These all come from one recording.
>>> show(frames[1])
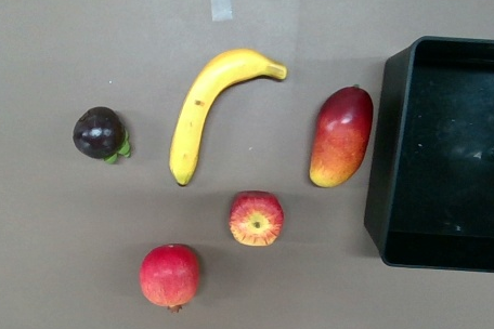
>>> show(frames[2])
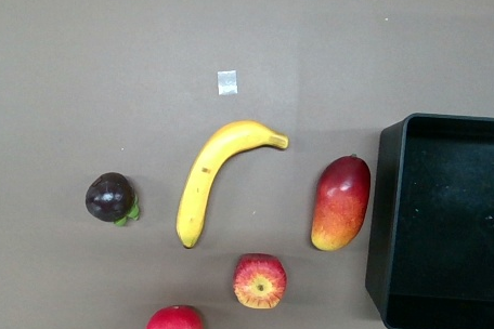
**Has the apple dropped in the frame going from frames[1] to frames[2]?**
yes

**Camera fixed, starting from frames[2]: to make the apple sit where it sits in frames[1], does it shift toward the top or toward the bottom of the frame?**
toward the top

